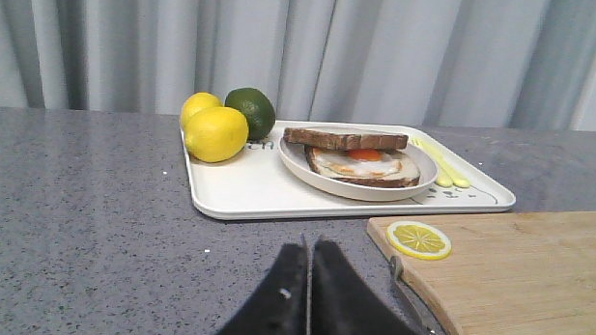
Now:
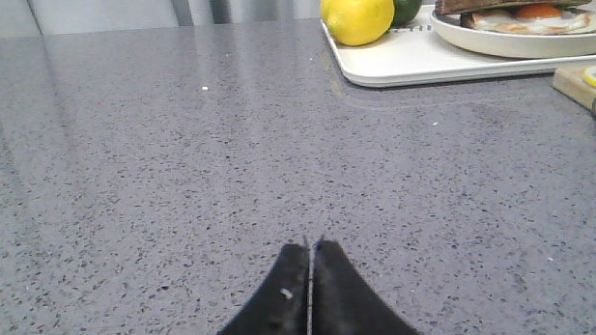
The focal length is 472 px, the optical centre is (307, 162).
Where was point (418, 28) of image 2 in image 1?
[270, 145]
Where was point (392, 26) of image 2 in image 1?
[247, 142]
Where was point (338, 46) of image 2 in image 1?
[193, 163]
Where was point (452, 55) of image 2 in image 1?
[293, 185]
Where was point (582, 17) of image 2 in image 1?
[396, 164]
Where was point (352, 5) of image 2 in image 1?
[208, 129]
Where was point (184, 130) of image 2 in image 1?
[17, 266]
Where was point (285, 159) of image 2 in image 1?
[121, 313]
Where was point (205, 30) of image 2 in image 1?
[56, 117]
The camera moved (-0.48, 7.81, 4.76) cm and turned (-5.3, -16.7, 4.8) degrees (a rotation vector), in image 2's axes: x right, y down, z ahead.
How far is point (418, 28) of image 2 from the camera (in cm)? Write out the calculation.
Match in image 1: (270, 145)
Lens distortion: small
Without the rotation = (270, 145) rotated by (5.3, 16.7, -4.8) degrees = (406, 97)
Shift in y = 97 − 28 = 69 px
Pixels from centre = 97 − 162 = -65 px
Depth = (focal length × move down − pixels from centre × move ahead) / shift = (472 × 7.81 − (-65) × 4.76) / 69 = (3686.32 − (-309.4)) / 69 = 3995.72 / 69 = 57.9 cm
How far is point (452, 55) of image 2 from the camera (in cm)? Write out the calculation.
Match in image 1: (293, 185)
Lens distortion: small
Without the rotation = (293, 185) rotated by (5.3, 16.7, -4.8) degrees = (434, 136)
Shift in y = 136 − 55 = 81 px
Pixels from centre = 136 − 162 = -26 px
Depth = (focal length × move down − pixels from centre × move ahead) / shift = (472 × 7.81 − (-26) × 4.76) / 81 = (3686.32 − (-123.76)) / 81 = 3810.08 / 81 = 47.0 cm
